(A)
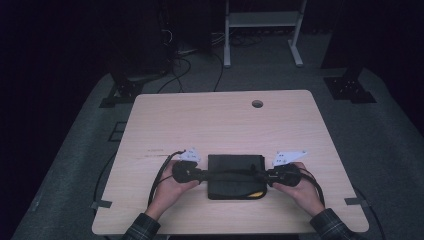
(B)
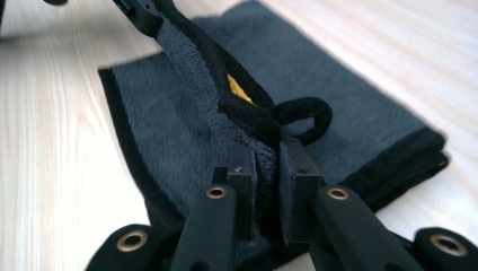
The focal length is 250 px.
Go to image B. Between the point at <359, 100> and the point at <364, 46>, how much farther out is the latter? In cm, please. 3.5 cm
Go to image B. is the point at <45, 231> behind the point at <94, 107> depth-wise No
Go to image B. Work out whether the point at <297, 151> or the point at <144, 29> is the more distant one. The point at <144, 29>
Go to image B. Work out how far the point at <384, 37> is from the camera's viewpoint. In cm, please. 20.4 cm
